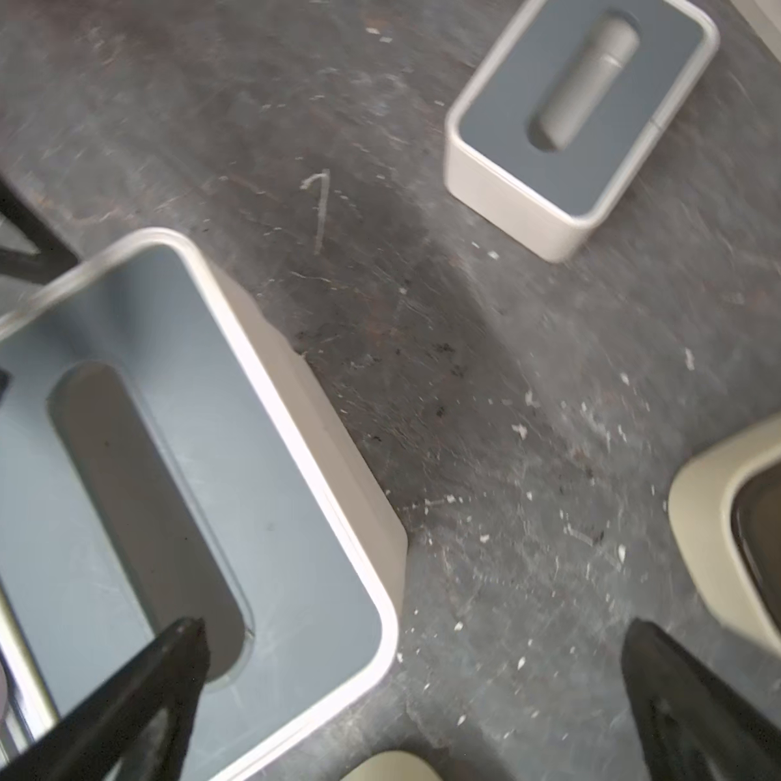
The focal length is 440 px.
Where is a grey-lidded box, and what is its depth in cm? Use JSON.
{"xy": [563, 109], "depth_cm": 31.1}
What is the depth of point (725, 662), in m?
0.32
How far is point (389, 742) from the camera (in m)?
0.31
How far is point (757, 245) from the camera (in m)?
0.35
